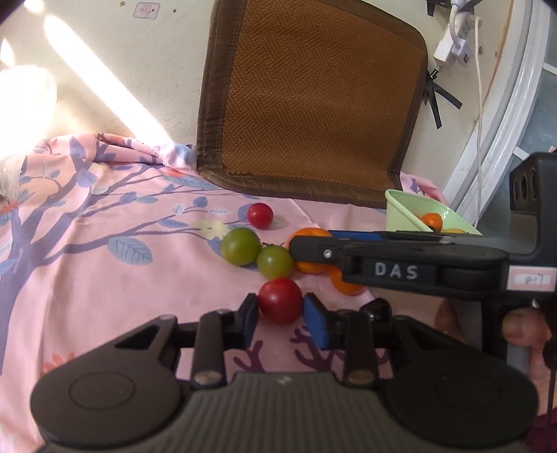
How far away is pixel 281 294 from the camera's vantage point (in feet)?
0.469

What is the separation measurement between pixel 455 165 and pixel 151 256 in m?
0.731

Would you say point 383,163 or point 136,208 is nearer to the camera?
point 136,208

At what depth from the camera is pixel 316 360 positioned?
0.487 ft

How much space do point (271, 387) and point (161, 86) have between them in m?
0.371

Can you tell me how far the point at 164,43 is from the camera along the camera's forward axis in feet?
0.787

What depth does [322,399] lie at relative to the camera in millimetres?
51

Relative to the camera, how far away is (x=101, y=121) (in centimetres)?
27.3

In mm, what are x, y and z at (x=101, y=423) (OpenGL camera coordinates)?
(-40, -41, -35)

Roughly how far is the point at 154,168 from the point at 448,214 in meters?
0.456

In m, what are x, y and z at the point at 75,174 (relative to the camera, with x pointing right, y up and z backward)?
(-0.250, 0.077, -0.227)

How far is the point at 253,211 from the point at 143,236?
10.4 centimetres

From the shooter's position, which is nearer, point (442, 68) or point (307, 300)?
point (307, 300)

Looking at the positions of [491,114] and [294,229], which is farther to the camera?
[491,114]

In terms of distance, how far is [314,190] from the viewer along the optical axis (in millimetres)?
366

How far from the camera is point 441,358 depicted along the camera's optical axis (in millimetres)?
61

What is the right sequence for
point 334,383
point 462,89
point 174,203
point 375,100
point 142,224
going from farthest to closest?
point 462,89 → point 375,100 → point 174,203 → point 142,224 → point 334,383

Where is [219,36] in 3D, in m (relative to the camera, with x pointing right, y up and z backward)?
(-0.084, 0.263, -0.253)

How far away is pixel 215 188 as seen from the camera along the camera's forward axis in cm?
30.4

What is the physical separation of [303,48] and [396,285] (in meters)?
0.344

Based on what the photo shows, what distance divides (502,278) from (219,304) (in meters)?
0.163

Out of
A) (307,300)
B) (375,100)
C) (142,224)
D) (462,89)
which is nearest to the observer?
(307,300)

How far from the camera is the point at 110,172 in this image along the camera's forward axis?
0.255 meters
